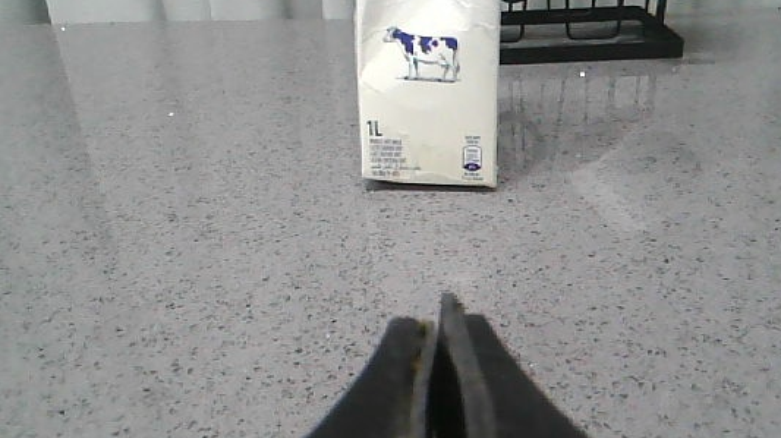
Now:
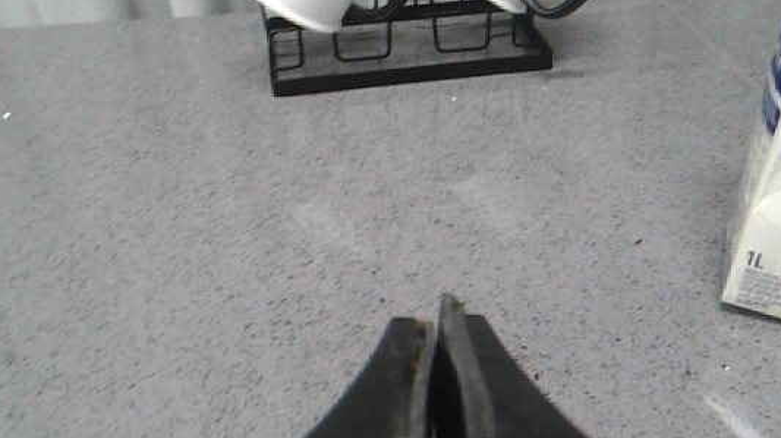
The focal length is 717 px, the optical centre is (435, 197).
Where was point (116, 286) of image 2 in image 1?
[264, 178]
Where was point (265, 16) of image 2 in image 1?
hidden
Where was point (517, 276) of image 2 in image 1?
[645, 194]
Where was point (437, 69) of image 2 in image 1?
[567, 51]
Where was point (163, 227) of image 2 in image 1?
[307, 144]
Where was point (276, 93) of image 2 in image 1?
hidden
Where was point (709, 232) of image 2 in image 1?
out of view
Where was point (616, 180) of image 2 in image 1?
[749, 134]
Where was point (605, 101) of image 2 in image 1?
[738, 81]
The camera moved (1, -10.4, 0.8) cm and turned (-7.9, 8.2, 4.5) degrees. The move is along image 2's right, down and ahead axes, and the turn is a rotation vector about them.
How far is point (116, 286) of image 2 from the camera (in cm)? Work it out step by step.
In image 1: (264, 178)
Lens distortion: small
Corrected for the turn = (264, 178) rotated by (7.9, -8.2, -4.5) degrees = (143, 93)
Shift in y = 93 − 286 = -193 px
Pixels from centre = 93 − 197 = -104 px
Depth = (focal length × move down − pixels from centre × move ahead) ÷ shift = (717 × (-10.4) − (-104) × 0.8) ÷ (-193) = (-7456.8 − (-83.2)) ÷ (-193) = -7373.6 ÷ (-193) = 38.2 cm
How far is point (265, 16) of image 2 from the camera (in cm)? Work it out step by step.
In image 1: hidden, so can't triangulate
Depth ≈ 66.2 cm
